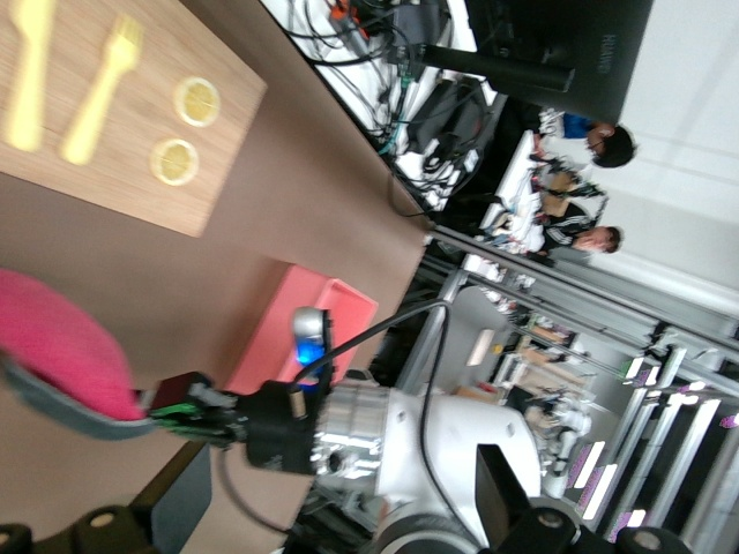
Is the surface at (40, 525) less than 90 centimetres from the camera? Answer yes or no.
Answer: Yes.
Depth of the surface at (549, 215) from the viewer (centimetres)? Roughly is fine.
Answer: Approximately 322 centimetres.
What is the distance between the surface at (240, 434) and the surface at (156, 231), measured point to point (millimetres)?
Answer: Approximately 321 millimetres.
